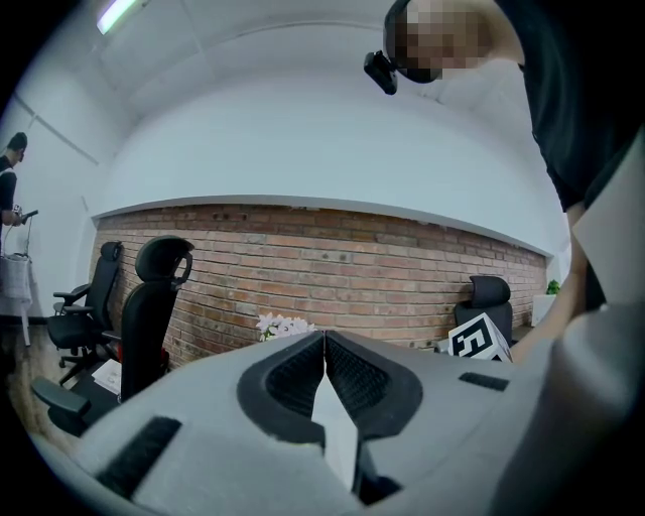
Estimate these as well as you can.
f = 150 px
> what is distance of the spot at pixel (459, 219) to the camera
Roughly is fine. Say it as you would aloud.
six hundred twenty-two millimetres
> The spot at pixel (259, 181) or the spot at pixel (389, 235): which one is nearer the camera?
the spot at pixel (259, 181)
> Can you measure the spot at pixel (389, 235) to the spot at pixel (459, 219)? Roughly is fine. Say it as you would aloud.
three hundred ninety-four millimetres
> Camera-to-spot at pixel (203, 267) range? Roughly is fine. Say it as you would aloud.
seven hundred twelve millimetres
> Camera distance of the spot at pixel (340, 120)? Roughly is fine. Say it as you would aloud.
seven hundred twenty-four millimetres
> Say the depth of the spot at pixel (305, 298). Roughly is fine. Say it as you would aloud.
six hundred eighty-nine millimetres
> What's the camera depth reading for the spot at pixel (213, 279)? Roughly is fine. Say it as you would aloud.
seven hundred one millimetres
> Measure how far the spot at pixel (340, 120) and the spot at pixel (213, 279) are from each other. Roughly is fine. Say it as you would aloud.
one thousand one hundred sixty-five millimetres
